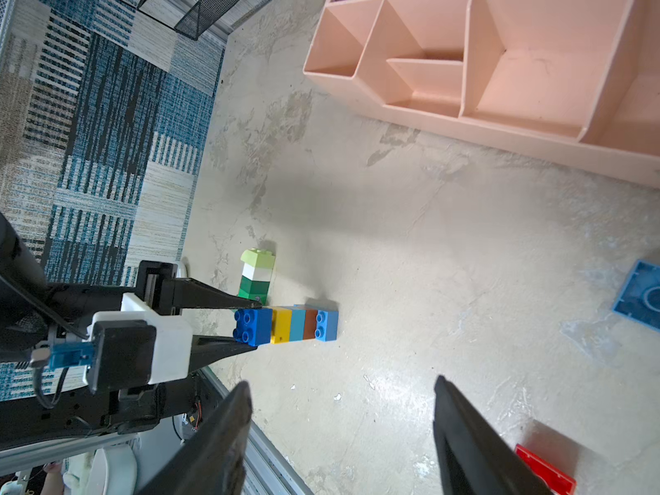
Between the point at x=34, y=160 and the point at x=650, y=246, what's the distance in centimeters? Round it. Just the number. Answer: 91
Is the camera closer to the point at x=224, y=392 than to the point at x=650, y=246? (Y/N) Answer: N
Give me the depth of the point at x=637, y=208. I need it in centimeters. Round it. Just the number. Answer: 17
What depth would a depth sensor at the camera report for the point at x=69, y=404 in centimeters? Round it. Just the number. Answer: 40
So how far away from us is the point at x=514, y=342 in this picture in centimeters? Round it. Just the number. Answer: 21
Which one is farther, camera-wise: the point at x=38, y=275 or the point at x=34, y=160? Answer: point at x=34, y=160
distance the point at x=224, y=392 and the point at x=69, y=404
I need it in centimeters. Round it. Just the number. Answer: 20
